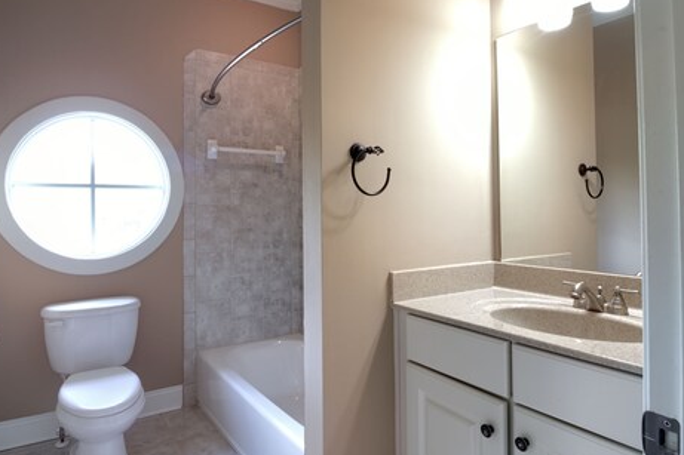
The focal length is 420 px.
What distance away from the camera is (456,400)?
1382 millimetres

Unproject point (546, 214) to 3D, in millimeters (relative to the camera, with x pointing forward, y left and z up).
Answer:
(1783, -826, 58)

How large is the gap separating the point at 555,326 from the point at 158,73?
2.51 meters

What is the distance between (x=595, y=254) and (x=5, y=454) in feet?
9.71

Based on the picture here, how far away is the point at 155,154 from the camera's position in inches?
103

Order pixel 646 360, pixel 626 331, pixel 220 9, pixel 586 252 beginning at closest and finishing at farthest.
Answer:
1. pixel 646 360
2. pixel 626 331
3. pixel 586 252
4. pixel 220 9

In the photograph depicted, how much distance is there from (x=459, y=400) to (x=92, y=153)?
97.2 inches

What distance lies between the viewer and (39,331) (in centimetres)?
224

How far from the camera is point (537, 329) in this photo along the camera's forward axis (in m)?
1.55

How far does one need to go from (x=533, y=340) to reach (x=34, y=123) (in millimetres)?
2568

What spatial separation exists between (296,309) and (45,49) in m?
2.26

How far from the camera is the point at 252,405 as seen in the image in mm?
2066

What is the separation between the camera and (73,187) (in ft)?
8.16

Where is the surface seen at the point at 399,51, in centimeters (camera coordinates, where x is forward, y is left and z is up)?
(159, -21, 67)

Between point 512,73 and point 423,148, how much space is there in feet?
1.87

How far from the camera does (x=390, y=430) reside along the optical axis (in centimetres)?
160

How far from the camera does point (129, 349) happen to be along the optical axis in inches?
92.7

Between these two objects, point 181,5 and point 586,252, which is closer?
point 586,252

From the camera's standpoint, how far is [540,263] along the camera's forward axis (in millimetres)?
1800

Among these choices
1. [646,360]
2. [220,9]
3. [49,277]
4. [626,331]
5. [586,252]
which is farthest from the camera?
[220,9]

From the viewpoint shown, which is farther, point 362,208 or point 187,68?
point 187,68

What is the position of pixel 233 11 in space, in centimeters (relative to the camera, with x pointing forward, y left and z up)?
(280, 75, 150)

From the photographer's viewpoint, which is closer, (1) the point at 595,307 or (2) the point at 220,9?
(1) the point at 595,307
